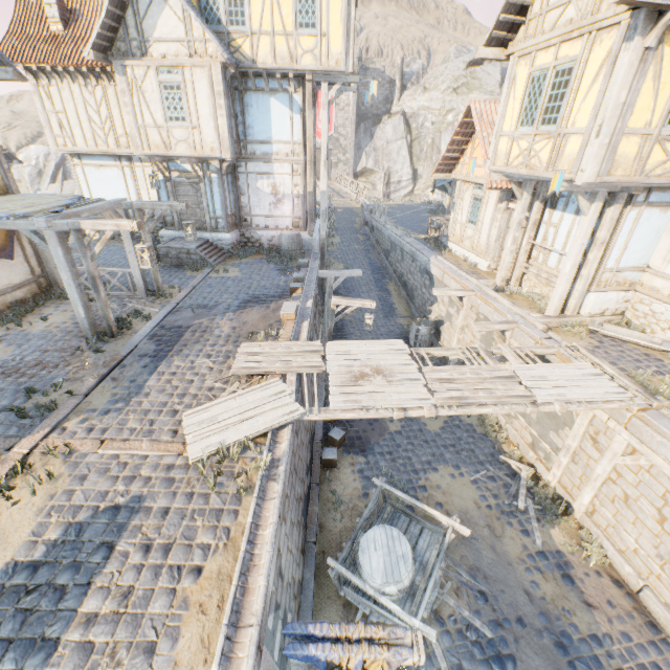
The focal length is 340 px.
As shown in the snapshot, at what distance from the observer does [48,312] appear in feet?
32.8

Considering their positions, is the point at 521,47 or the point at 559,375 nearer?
the point at 559,375

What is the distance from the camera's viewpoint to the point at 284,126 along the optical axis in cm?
1384

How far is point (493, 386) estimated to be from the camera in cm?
702

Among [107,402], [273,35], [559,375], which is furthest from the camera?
[273,35]

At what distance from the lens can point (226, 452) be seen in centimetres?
562

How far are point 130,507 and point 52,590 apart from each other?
1.10m

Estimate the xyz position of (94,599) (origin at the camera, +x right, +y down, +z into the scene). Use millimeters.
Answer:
(-2751, 3027, 3836)

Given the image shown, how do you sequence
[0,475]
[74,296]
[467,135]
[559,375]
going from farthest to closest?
[467,135]
[74,296]
[559,375]
[0,475]

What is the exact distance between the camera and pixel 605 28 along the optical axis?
6988mm

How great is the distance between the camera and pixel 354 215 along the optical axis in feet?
93.6

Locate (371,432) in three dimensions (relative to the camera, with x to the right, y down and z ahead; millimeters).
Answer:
(1141, 3093, 10586)

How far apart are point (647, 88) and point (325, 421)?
11181 millimetres

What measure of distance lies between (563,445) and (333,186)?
38.8m

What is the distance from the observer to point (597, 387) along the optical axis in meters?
7.14

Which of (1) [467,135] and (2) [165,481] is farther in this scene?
(1) [467,135]

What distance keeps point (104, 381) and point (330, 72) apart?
13.0m

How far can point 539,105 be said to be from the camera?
344 inches

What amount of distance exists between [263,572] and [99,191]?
18.9 m

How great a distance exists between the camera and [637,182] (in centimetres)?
785

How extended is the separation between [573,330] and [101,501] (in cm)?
1171

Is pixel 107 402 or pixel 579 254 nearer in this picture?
pixel 107 402

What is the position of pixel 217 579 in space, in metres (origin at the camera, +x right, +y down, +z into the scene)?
(-1.42, 2.95, 4.04)
